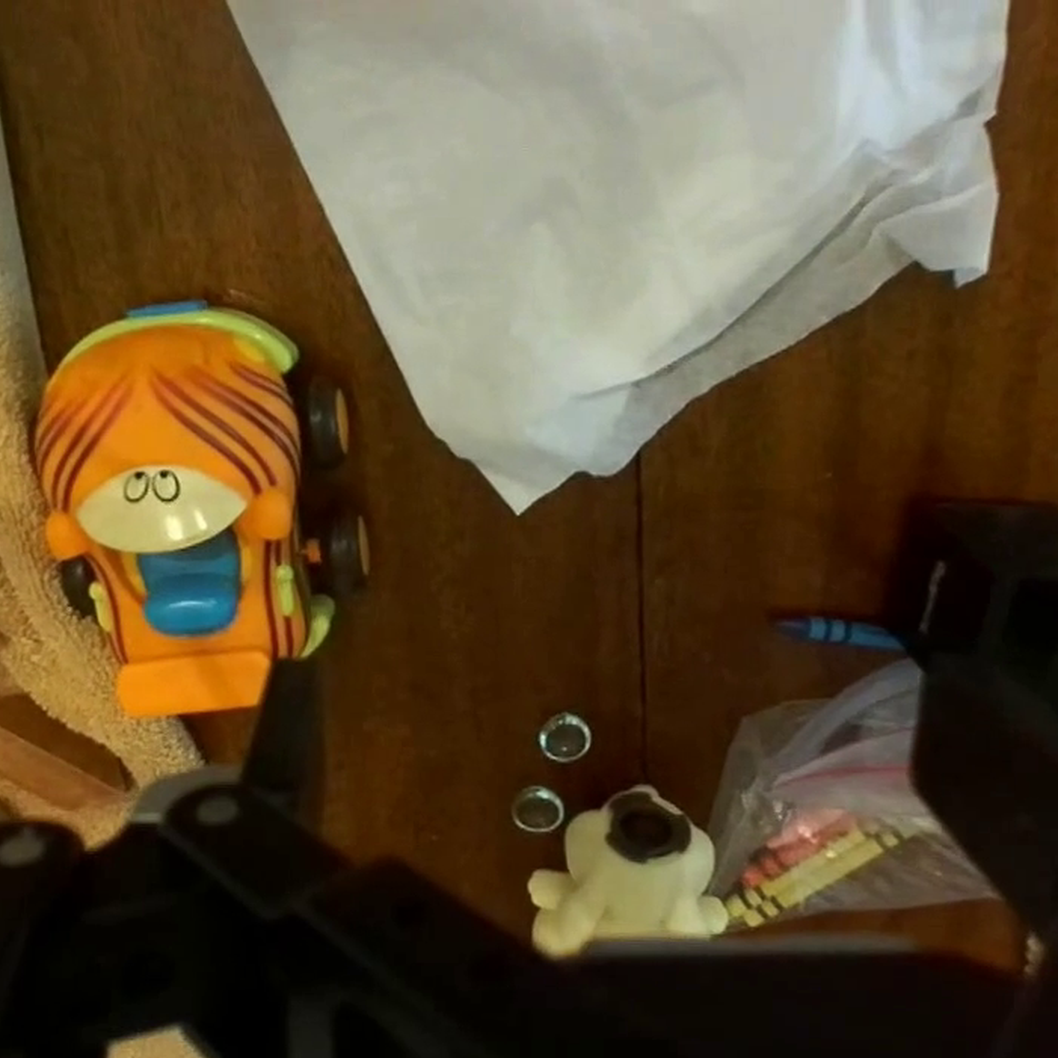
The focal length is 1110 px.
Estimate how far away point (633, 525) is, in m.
0.37
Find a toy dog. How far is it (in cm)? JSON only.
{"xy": [630, 883], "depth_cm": 36.7}
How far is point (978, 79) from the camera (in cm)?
31.3
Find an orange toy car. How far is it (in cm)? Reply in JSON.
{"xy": [177, 483], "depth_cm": 30.8}
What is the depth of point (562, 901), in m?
0.39
